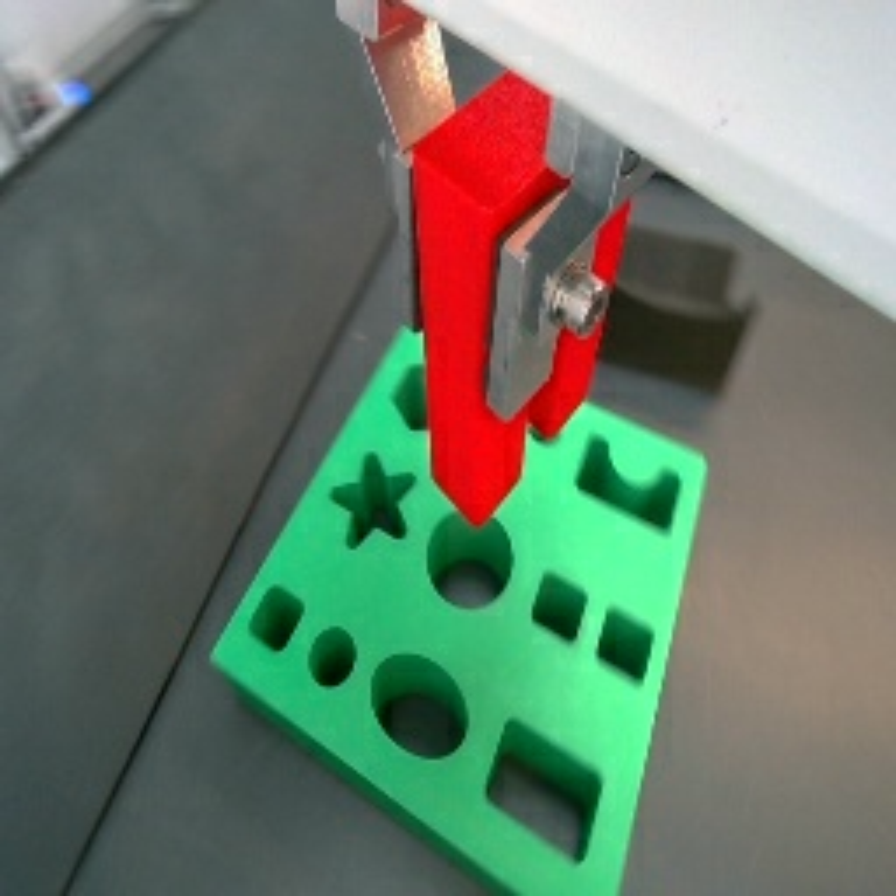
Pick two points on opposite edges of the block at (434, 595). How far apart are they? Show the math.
Physical size ≈ 22.9 cm
Endpoints: (284, 525), (655, 698)
Size in pixels = √((655 - 284)² + (698 - 525)²) = 409 px
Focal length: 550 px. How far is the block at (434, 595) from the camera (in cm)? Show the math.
Depth = focal length × physical size / size in pixels = 550 × 22.9 / 409 = 30.8 cm
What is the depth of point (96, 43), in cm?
84.6
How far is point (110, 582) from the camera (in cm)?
33.5
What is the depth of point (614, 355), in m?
0.464
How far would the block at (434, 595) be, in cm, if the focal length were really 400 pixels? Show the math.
Depth = focal length × physical size / size in pixels = 400 × 22.9 / 409 = 22.4 cm
